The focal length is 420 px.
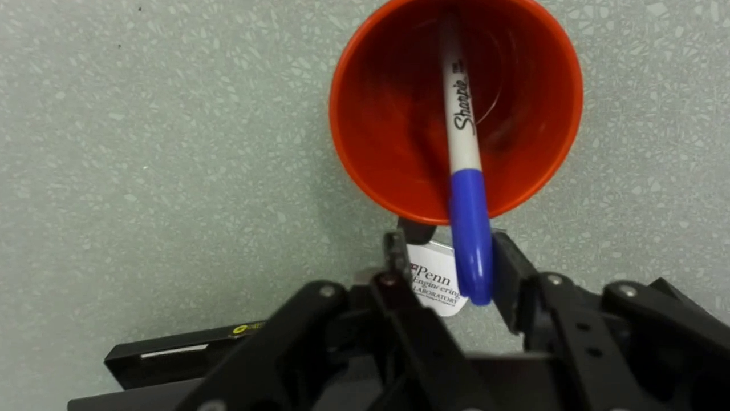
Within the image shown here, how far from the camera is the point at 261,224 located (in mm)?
285

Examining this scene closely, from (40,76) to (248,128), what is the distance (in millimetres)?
131

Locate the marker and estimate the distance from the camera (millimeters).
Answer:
(466, 153), 165 millimeters

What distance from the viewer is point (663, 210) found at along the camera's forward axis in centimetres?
24.2

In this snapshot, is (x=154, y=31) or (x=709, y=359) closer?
(x=709, y=359)

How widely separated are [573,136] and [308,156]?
15.5 centimetres

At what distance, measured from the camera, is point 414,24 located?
0.204 metres

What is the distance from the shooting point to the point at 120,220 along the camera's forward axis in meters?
0.298

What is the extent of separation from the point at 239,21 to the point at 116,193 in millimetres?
151

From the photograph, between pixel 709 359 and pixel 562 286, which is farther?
pixel 562 286

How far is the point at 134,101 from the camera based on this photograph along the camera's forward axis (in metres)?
0.255

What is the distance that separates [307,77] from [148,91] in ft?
0.324

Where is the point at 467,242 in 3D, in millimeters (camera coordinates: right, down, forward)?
(37, 13, 154)

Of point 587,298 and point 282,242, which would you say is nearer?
point 587,298

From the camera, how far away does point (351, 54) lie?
142mm

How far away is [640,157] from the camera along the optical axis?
9.08 inches

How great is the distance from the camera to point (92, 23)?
0.236m

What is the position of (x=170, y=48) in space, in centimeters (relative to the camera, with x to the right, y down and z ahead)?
(-11.1, -9.0, 23.7)
